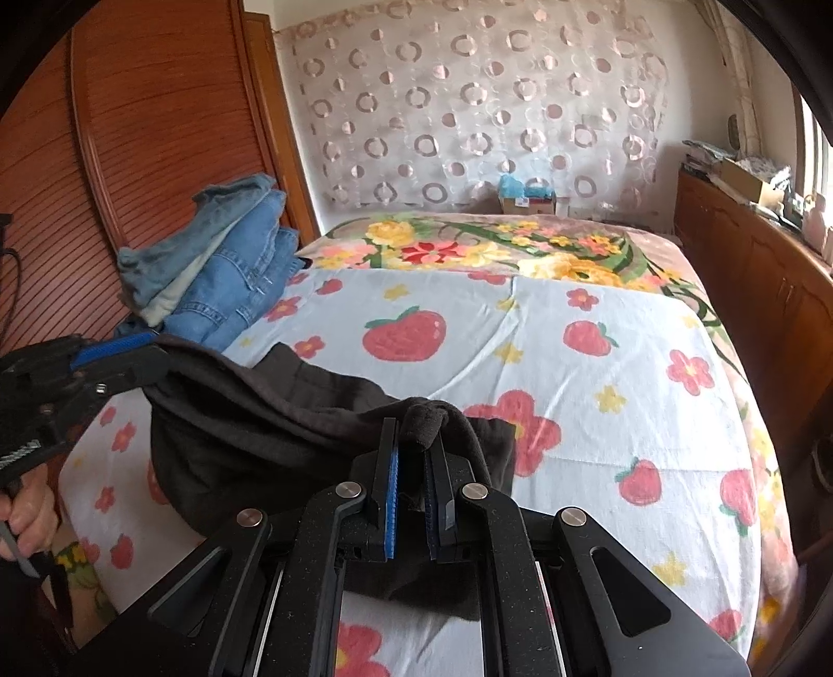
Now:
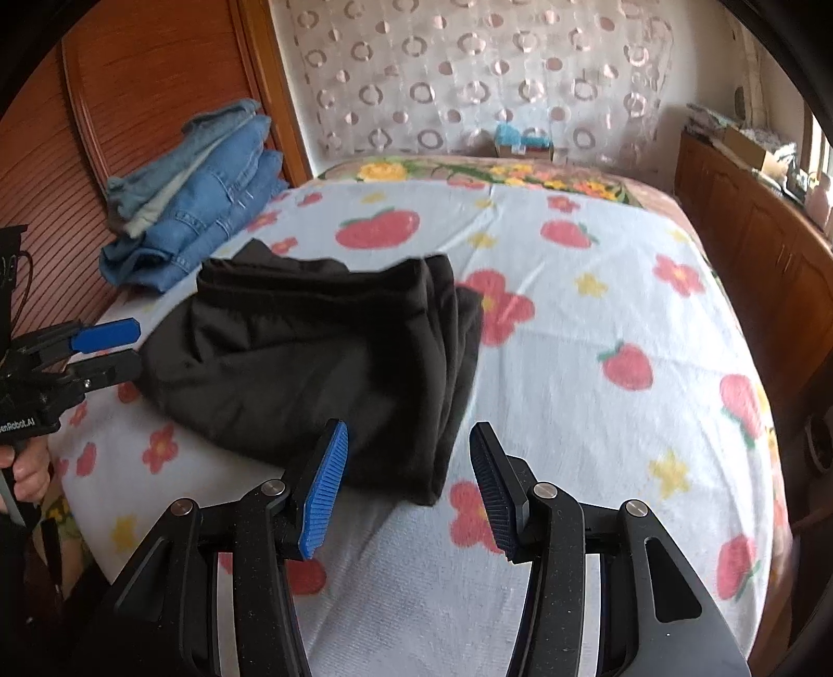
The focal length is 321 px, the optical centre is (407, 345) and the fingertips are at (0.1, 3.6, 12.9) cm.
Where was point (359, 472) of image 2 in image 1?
[411, 594]
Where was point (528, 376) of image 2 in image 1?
[555, 502]
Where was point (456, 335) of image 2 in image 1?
[496, 476]
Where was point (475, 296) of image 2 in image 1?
[510, 431]
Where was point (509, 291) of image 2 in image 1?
[538, 414]
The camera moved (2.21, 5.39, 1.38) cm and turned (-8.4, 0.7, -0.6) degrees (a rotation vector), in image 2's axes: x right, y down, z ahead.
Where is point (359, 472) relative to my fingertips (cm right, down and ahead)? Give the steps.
Match in image 1: (411, 594)
Lens distortion: too large to triangulate
Depth by eye ≈ 12.7 cm
Right of the camera ≈ -2.0 cm
Down from the camera ≈ 5.4 cm
Offset = (right, down, depth) - fingertips = (-2.0, 5.4, 12.7) - (0.1, 3.6, 12.9) = (-2.1, 1.8, -0.2) cm
If I closed now, would that point be between the fingertips? maybe
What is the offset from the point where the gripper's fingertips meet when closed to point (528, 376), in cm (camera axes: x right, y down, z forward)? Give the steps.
Match in image 1: (555, 502)
Lens distortion: too large to triangulate
Depth by eye ≈ 15.7 cm
Right of the camera ≈ 6.3 cm
Down from the camera ≈ 1.6 cm
Offset = (right, down, depth) - fingertips = (6.3, 1.6, 15.7) - (0.1, 3.6, 12.9) = (6.2, -2.0, 2.8) cm
If I closed now, would that point be between the fingertips? no
